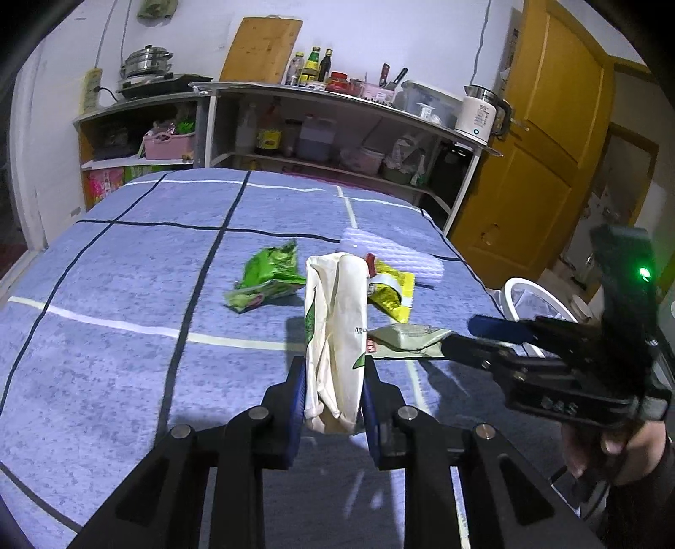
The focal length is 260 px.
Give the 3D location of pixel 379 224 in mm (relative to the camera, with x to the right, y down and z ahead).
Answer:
(64, -101, 361)

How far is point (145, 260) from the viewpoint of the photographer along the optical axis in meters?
0.202

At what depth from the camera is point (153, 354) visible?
0.139 metres

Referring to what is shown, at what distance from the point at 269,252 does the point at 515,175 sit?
1.297m

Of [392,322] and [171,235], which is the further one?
[171,235]

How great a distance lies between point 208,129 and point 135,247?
2.523ft

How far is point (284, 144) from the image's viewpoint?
104.4 cm

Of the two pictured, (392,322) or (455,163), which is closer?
(392,322)

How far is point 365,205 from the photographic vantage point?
16.07 inches

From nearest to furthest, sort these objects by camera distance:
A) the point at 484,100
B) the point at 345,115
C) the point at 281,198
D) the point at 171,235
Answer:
the point at 171,235
the point at 281,198
the point at 484,100
the point at 345,115

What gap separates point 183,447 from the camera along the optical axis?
0.184 ft

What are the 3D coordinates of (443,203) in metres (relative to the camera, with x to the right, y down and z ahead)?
(0.497, -0.418, 1.055)

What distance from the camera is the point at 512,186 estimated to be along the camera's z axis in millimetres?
966

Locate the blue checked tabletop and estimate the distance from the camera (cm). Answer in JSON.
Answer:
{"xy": [127, 359], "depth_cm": 12.9}

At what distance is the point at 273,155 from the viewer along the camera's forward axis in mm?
1040

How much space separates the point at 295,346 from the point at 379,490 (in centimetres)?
11.1

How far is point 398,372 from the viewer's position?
0.182 m

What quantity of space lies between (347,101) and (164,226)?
770 mm

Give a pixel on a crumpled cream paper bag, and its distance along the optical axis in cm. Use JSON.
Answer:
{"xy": [336, 338], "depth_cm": 11.0}
